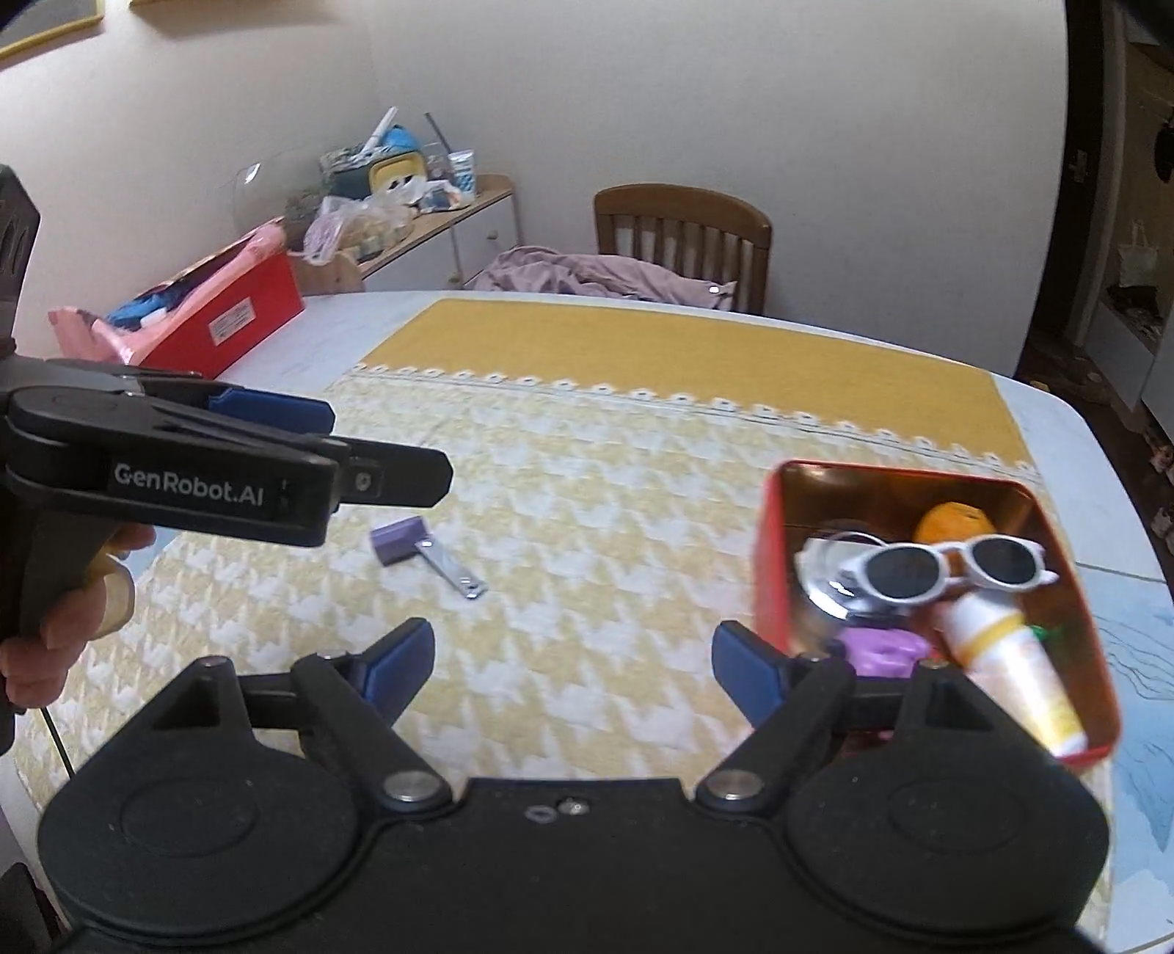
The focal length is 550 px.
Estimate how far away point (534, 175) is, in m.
1.14
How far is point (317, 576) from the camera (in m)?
0.34
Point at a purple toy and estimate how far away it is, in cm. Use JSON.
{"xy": [881, 650], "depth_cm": 20.6}
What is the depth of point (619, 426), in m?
0.43
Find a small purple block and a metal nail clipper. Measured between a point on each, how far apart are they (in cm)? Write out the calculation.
Small purple block: at (398, 540), depth ≈ 33.8 cm
Metal nail clipper: at (452, 566), depth ≈ 33.2 cm
Gap in the image plane ≈ 4.0 cm
Depth gap = 33.8 - 33.2 = 0.6 cm
Distance = √(gap in the image plane² + depth gap²) = √(4.0² + 0.6²) = 4.0 cm
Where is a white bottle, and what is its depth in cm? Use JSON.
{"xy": [1013, 661], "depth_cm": 19.2}
